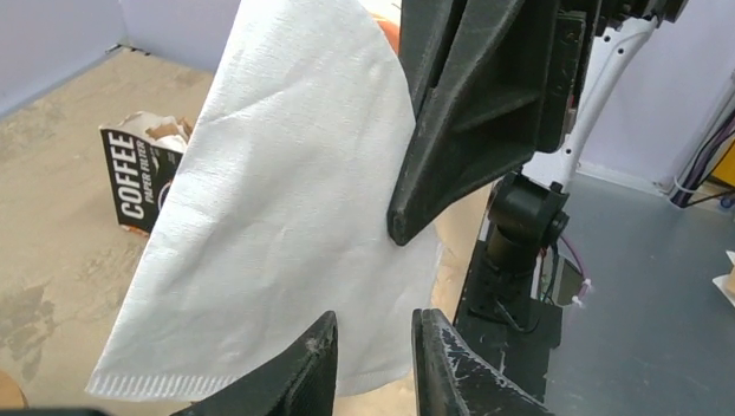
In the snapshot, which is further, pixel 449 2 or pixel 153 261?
pixel 449 2

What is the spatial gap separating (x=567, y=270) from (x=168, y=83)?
71.1 centimetres

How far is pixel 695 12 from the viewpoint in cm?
65.2

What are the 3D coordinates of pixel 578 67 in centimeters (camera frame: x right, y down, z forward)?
(7.6, -5.1, 18.0)

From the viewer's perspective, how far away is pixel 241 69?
0.11 m

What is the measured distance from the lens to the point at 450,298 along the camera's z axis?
2.001 ft

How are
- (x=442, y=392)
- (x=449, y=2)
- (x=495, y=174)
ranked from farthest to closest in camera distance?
(x=495, y=174)
(x=449, y=2)
(x=442, y=392)

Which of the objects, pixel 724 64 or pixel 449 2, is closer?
pixel 449 2

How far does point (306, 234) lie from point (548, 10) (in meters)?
0.11

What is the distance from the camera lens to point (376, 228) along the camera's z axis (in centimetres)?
14.2

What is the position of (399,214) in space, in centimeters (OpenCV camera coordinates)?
(0.9, 0.2, 14.0)

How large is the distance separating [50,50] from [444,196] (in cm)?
92.5

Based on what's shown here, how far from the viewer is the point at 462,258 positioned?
0.66 metres

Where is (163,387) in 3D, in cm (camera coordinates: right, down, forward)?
(-5.0, 4.4, 12.6)

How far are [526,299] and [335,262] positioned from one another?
51.8 cm

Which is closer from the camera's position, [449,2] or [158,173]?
[449,2]

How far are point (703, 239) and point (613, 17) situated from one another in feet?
1.98

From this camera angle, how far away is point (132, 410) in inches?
18.74

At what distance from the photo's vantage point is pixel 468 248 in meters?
0.67

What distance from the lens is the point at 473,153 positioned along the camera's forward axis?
17.2 centimetres

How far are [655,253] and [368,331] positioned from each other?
2.213 ft

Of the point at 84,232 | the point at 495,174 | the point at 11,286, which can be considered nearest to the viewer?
the point at 495,174

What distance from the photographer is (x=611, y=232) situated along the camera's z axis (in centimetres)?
71.7
